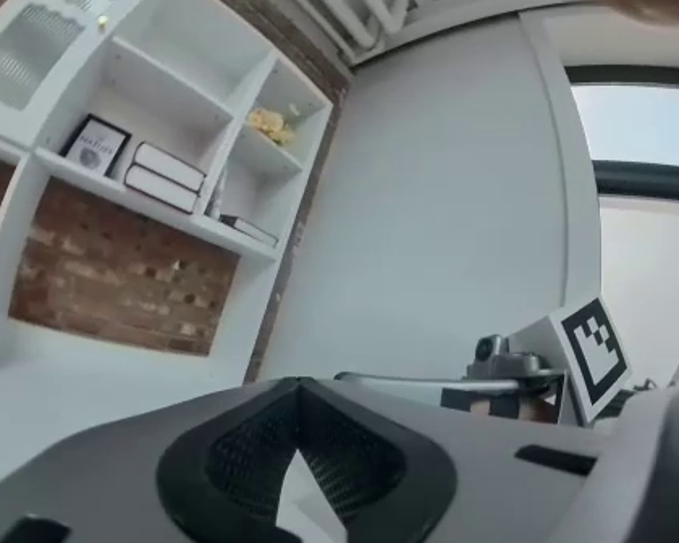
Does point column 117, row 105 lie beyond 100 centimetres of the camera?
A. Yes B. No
B
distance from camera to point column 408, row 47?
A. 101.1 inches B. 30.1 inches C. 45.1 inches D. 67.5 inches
C
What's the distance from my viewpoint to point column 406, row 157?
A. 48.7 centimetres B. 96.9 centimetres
B
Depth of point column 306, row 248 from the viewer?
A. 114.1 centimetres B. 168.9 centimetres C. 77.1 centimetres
A
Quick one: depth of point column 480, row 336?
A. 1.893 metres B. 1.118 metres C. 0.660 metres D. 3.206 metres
C
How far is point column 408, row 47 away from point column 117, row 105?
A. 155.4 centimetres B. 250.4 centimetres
A
